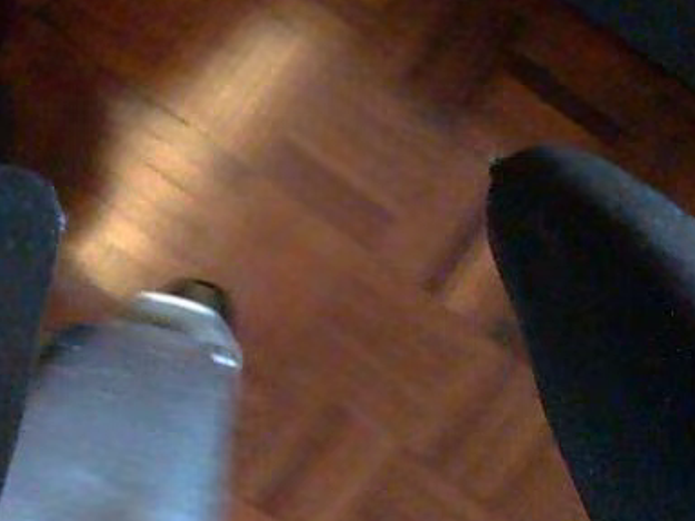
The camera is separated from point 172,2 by 61 centimetres.
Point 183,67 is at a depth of 62 centimetres.
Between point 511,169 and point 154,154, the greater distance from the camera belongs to point 154,154.
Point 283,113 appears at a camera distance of 63 centimetres.
